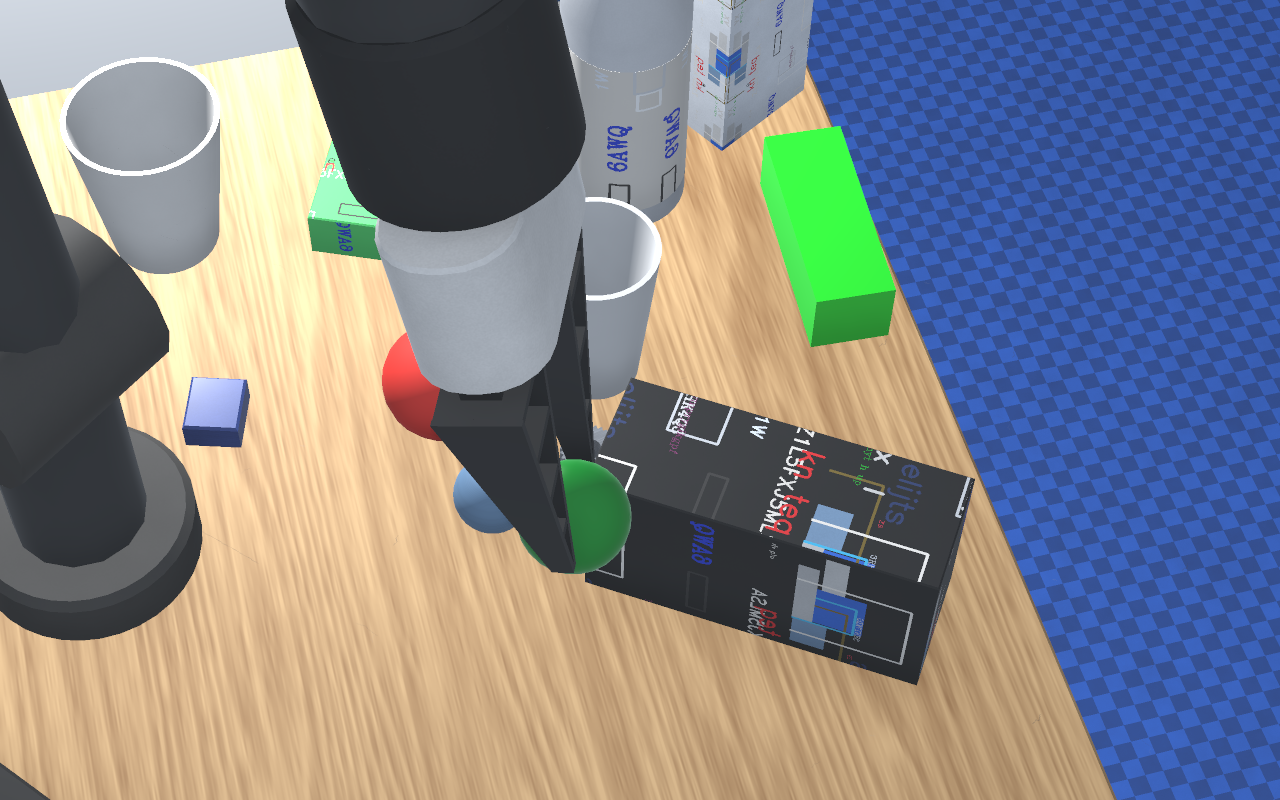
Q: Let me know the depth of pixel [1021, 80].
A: 8.8 ft.
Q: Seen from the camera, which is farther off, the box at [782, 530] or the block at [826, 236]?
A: The block.
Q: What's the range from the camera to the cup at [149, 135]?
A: 4.2 ft.
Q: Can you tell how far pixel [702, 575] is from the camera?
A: 3.8 ft.
